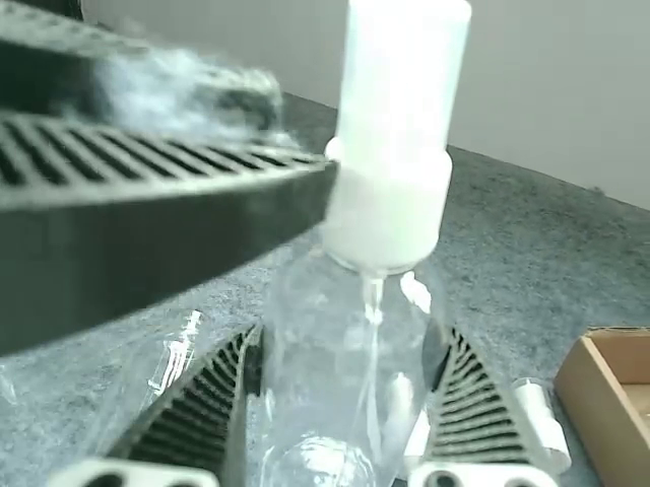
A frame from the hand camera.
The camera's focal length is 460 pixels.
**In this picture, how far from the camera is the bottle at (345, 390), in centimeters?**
11.1

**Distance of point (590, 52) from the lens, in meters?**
0.388

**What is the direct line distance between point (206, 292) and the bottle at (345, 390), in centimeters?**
18.7

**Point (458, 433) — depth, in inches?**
3.7

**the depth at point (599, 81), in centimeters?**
39.5

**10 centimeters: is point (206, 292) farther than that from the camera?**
Yes.

